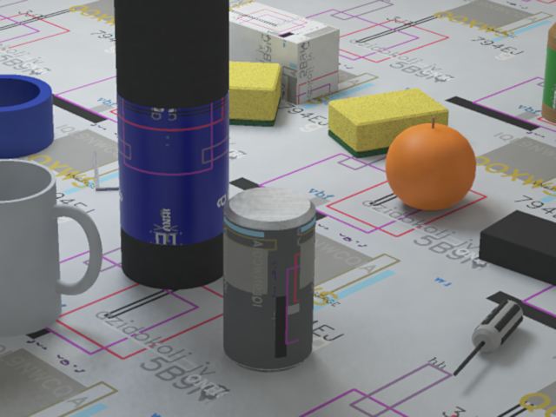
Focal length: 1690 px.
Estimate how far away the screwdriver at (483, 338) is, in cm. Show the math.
Real size ≈ 2.0 cm
Endpoints: (475, 330), (495, 349)
Size in pixels = √((495 - 475)² + (349 - 330)²) = 28 px
Distance = focal length × real size / size in pixels = 1690 × 2.0 / 28 = 120.7 cm
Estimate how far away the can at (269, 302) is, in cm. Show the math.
Real size ≈ 13.4 cm
Endpoints: (269, 187), (269, 371)
Size in pixels = 371 - 187 = 184 px
Distance = focal length × real size / size in pixels = 1690 × 13.4 / 184 = 123.1 cm
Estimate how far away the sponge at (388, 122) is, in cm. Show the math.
Real size ≈ 11.8 cm
Endpoints: (327, 132), (448, 113)
Size in pixels = √((448 - 327)² + (132 - 113)²) = 122 px
Distance = focal length × real size / size in pixels = 1690 × 11.8 / 122 = 163.5 cm
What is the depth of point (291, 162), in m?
1.58
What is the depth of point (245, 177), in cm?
154.7
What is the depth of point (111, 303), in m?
1.32
